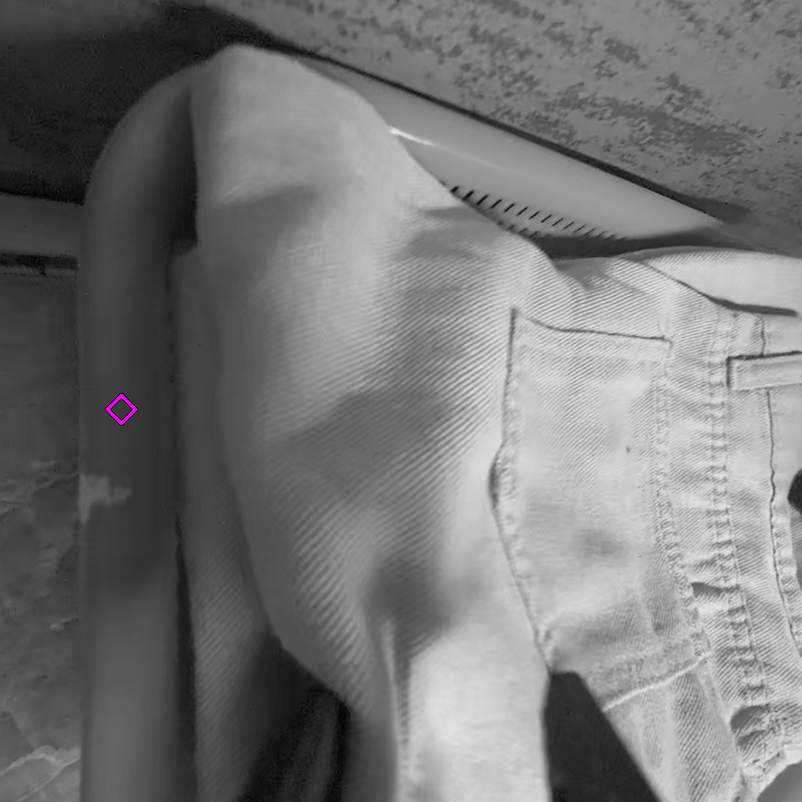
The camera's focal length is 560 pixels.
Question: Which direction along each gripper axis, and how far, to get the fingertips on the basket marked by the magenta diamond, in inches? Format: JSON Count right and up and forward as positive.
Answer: {"right_in": -2.7, "up_in": 1.2, "forward_in": 1.6}

